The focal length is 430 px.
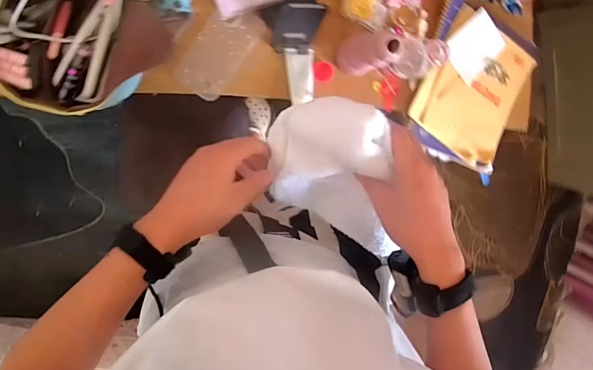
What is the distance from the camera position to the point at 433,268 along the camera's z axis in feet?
1.274

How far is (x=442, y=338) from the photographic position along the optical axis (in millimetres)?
387

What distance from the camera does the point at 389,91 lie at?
0.702 m

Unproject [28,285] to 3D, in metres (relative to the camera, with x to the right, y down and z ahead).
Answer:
(-0.931, 0.340, 1.227)

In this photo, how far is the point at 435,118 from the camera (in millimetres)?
712

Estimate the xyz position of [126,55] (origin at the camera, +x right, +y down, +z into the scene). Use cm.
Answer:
(-21.6, -17.1, 49.9)

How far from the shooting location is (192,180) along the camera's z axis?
0.391m

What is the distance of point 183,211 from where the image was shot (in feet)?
1.273

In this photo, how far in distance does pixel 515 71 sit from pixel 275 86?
1.588 ft

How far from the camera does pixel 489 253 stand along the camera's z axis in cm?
175.1

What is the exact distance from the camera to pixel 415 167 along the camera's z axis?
40.3 centimetres

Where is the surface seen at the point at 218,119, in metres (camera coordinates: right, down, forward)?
(-0.160, -0.135, 0.856)

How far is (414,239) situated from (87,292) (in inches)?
12.39

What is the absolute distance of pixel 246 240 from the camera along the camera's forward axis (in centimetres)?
47.6
